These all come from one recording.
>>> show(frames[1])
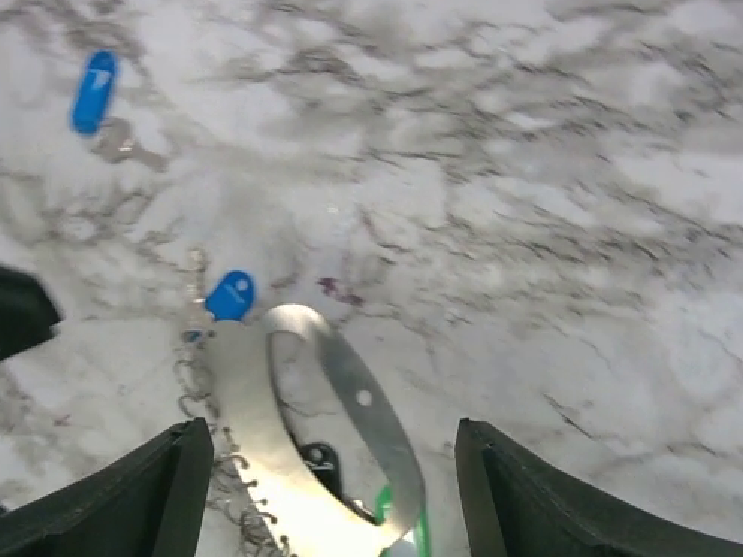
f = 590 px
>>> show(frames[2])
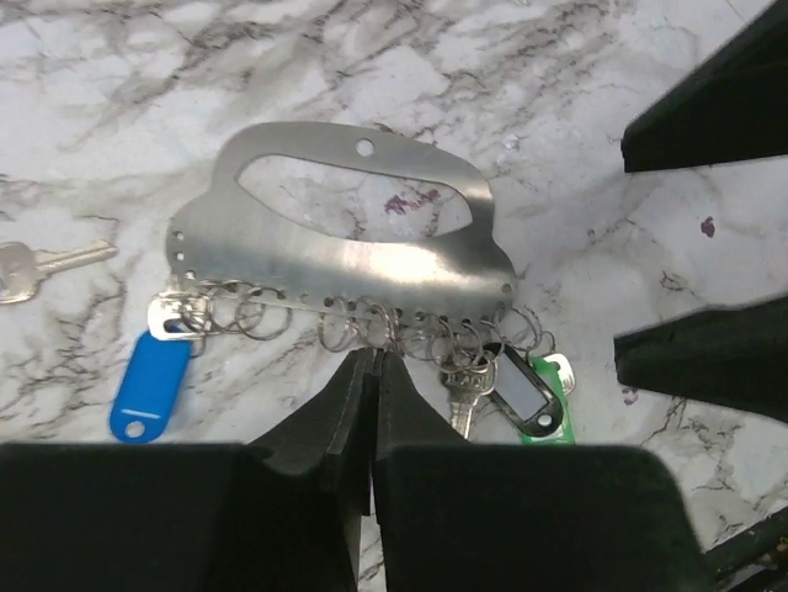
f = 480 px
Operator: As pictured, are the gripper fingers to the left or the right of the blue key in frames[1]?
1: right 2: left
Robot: 1
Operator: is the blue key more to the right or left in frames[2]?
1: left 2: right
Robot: 1
